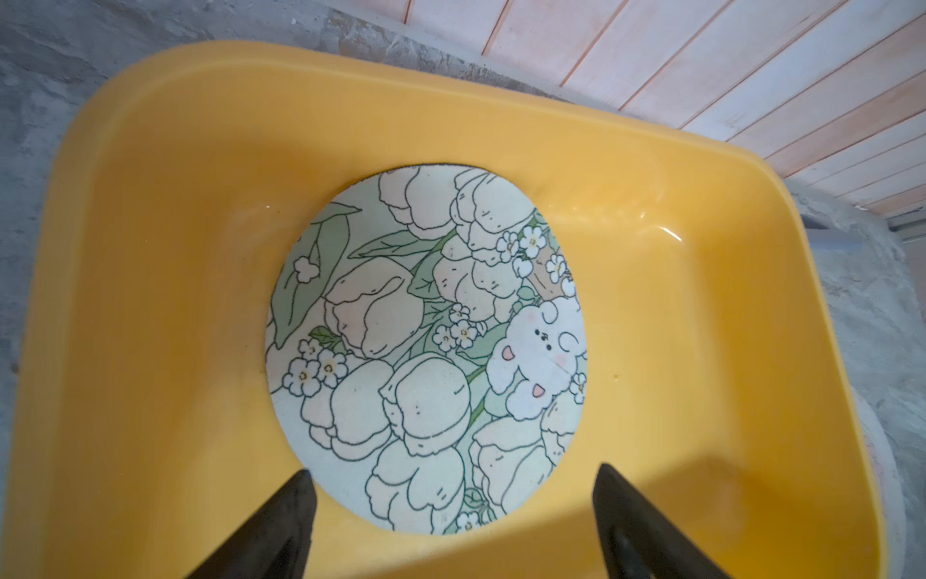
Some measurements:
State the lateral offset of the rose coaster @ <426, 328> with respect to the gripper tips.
Left 1.6 cm
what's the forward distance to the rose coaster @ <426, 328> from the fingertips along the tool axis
Approx. 7.8 cm
